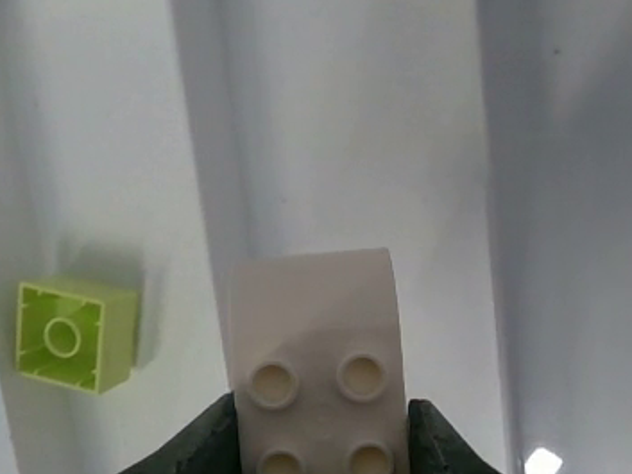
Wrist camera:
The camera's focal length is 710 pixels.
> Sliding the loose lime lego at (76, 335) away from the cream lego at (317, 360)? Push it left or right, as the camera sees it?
left
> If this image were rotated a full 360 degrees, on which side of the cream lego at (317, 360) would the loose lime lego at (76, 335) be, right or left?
left
